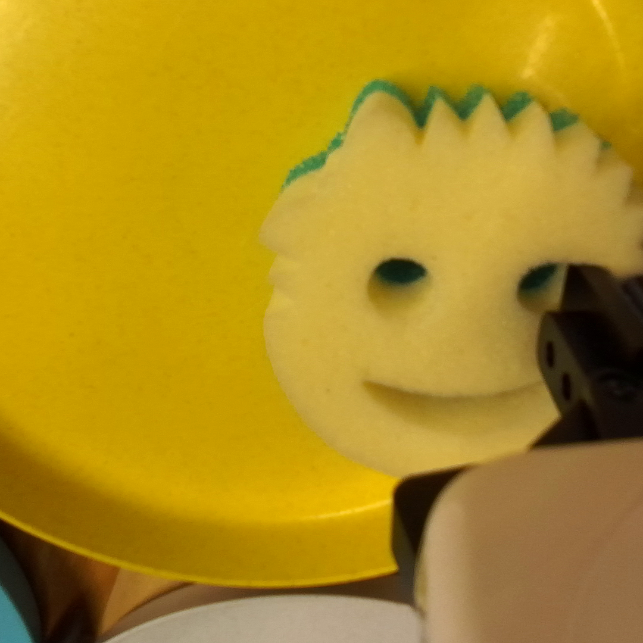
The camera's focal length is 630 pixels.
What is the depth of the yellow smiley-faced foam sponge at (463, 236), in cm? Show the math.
Actual size ~ 9.5 cm
Endpoints: (324, 440), (548, 113)
Size in the image = sqrt((548 - 324)**2 + (440 - 113)**2) = 396 px
Distance from the camera = focal length * actual size / size in the image = 630 * 9.5 / 396 = 15.1 cm
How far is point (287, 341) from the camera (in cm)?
15.4
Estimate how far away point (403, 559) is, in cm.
9.6
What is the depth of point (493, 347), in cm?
15.6
